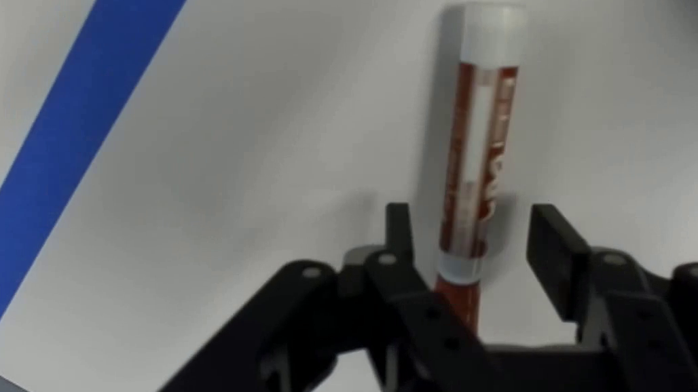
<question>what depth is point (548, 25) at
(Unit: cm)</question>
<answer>Roughly 15.6 centimeters.</answer>
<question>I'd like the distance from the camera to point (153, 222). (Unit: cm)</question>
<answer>20.6 centimeters or so.</answer>
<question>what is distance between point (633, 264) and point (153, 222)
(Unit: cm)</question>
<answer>Estimated: 17.2 centimeters.</answer>
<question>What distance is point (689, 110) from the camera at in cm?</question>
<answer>That's 15.9 centimeters.</answer>
